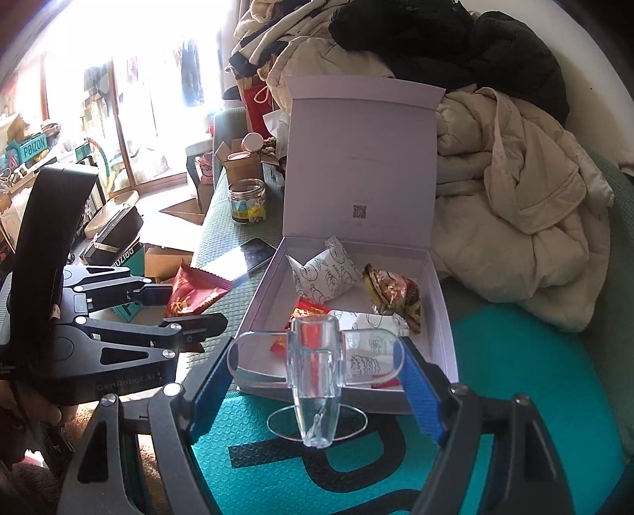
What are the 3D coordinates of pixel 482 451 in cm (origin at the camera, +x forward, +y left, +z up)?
(16.7, -18.8, -19.8)

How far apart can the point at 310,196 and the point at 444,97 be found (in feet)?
1.142

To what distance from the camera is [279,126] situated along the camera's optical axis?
49.7 centimetres

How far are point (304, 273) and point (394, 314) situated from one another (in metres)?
0.123

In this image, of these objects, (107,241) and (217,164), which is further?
(217,164)

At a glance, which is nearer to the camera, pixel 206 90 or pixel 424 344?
pixel 424 344

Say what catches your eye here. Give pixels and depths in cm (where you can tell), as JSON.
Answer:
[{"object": "packet", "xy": [194, 295], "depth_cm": 16.2}, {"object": "clear plastic holder", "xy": [315, 369]}, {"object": "teal mat", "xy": [528, 360]}]

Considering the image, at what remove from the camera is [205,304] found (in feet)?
0.522

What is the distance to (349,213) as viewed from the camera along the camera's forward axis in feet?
1.128

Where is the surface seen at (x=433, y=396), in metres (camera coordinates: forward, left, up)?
(0.067, -0.039, -0.041)

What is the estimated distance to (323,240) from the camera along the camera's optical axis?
1.184 ft

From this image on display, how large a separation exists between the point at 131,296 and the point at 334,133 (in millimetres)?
328

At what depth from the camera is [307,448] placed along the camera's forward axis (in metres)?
0.197

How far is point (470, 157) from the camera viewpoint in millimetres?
319

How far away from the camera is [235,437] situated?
200 mm

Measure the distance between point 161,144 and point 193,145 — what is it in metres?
1.258

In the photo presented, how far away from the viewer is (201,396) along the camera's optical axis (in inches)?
2.76

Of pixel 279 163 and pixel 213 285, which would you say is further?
pixel 279 163
